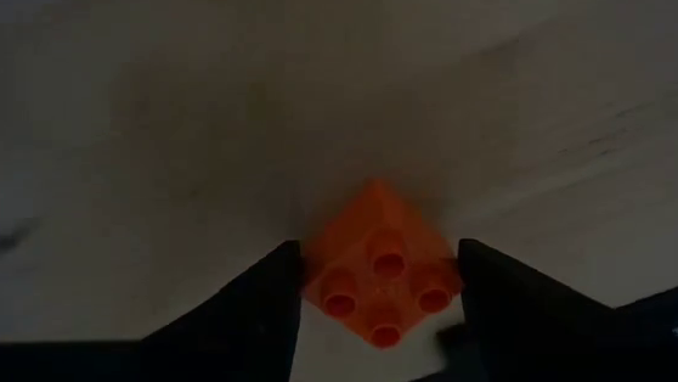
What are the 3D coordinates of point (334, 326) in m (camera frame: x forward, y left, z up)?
(0.131, 0.001, -0.045)

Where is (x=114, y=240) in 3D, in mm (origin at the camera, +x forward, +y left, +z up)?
(114, 64, -14)

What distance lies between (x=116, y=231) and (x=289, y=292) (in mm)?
60

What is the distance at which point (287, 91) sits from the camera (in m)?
0.096

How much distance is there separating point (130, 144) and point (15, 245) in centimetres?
4.9

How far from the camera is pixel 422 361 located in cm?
14.1

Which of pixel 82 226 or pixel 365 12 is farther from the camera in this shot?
pixel 82 226

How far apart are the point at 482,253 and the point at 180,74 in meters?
0.082

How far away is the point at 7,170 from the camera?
4.02 inches

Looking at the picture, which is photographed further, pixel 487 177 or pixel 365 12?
pixel 487 177

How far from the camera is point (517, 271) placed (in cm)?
8.0

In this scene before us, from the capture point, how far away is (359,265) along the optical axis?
0.096 metres

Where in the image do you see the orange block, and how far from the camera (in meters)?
[379,274], 0.093 meters

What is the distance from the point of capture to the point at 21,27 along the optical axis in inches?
3.40

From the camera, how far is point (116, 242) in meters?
0.114

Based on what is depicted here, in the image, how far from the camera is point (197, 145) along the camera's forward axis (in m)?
0.101

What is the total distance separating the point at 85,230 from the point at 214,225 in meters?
0.036

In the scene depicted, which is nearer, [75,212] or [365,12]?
[365,12]
